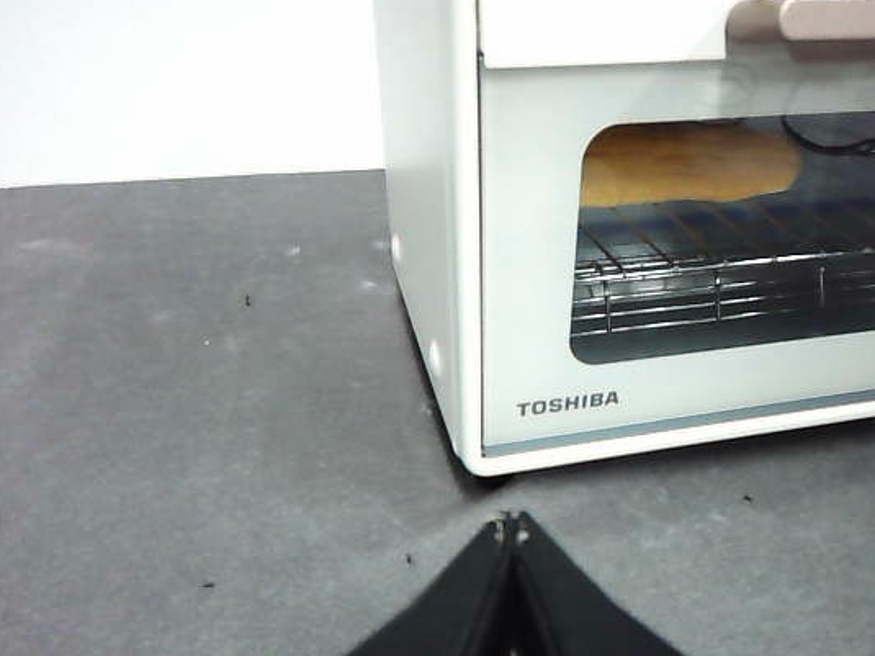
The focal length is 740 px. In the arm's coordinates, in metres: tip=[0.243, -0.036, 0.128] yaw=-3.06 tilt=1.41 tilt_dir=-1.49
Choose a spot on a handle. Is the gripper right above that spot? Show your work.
Handle: pixel (816, 22)
Where the gripper would land: below the image
Error right in the image ≈ 0.079 m
Error up in the image ≈ 0.126 m
Image right, in the arm's axes = (cos(yaw), sin(yaw)) = (cos(-3.06), sin(-3.06)) = (-0.997, -0.082)
Image up, in the arm's axes = (-sin(yaw), cos(yaw)) = (0.082, -0.997)
Move = error right · image right + error up · image up = 0.079 · (-0.997, -0.082) + 0.126 · (0.082, -0.997) = (-0.068, -0.132) m
Target = tip + move = (0.243, -0.036) + (-0.068, -0.132) = (0.175, -0.168) m
Length of the move = √((-0.068)² + (-0.132)²) = 0.148 m
Lined up (within 0.02 m)? 0.148 ≥ 0.02, so no
